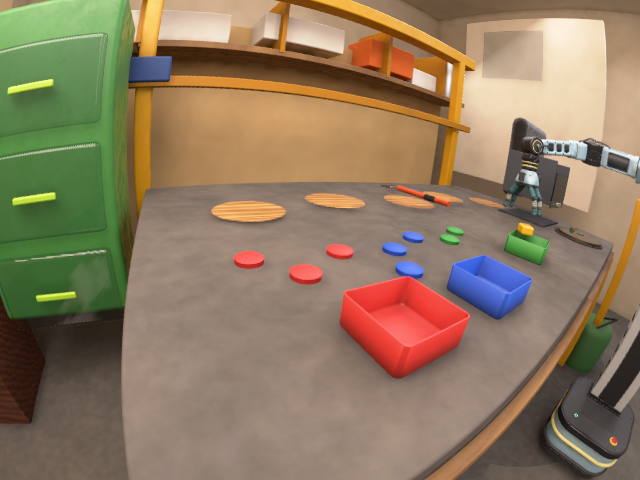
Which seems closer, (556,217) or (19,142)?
(19,142)

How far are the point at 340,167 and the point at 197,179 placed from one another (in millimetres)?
1080

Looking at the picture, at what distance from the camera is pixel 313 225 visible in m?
0.83

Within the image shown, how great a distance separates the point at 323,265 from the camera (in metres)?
0.59

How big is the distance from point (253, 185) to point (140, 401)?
1.15 meters

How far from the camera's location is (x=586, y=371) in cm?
125.1

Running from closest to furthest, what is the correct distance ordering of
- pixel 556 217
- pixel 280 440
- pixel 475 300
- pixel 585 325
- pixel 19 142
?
pixel 280 440 → pixel 475 300 → pixel 19 142 → pixel 585 325 → pixel 556 217

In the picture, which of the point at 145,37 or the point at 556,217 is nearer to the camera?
the point at 145,37

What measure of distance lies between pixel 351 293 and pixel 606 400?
1.48 meters

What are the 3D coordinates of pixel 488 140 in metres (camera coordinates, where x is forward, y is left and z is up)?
(2.608, -1.748, 1.032)

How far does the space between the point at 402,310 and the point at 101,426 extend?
1.30 metres

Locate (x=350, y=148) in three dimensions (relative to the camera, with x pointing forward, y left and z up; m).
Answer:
(2.233, -0.239, 0.716)

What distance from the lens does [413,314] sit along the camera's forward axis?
0.44 meters

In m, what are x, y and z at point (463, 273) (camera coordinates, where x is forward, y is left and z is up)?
(0.491, -0.260, -0.061)

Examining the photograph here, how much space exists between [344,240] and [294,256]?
16.8 centimetres

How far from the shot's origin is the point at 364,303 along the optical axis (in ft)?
1.38

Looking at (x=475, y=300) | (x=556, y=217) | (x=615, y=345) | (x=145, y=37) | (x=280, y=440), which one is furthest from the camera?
(x=556, y=217)

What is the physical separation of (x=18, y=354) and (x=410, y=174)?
10.242 feet

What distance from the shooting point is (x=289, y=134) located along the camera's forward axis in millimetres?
1950

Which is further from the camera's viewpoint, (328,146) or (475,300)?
(328,146)

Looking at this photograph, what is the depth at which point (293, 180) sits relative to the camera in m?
2.09

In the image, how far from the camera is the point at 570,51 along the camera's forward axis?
1.58m

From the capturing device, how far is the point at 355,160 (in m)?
2.30
